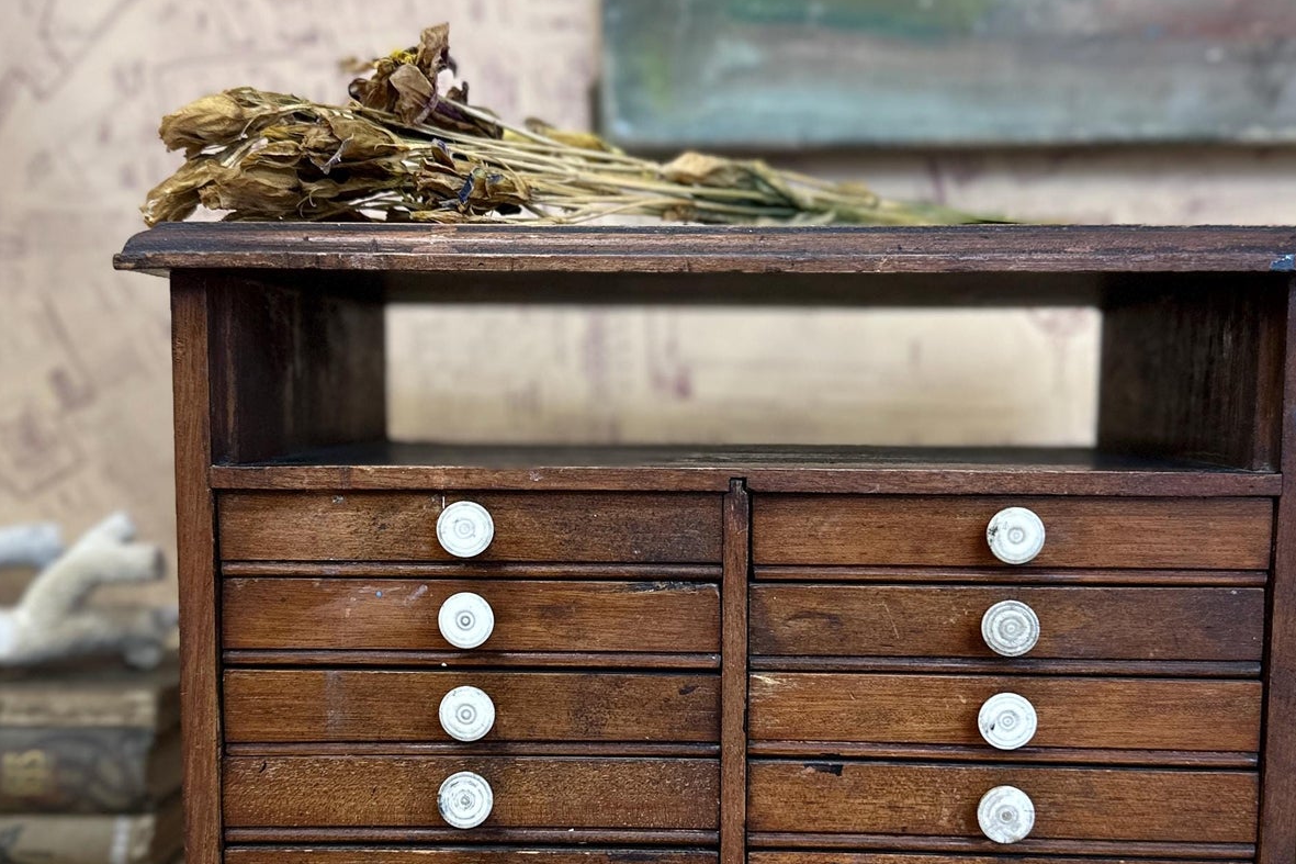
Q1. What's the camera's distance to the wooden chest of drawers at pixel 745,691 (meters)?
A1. 0.650 meters

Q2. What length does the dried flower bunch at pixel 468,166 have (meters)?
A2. 0.275 meters

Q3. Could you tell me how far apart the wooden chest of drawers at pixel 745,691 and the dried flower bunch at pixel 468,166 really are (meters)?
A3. 0.203 meters

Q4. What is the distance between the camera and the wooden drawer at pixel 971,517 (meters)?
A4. 0.642 meters

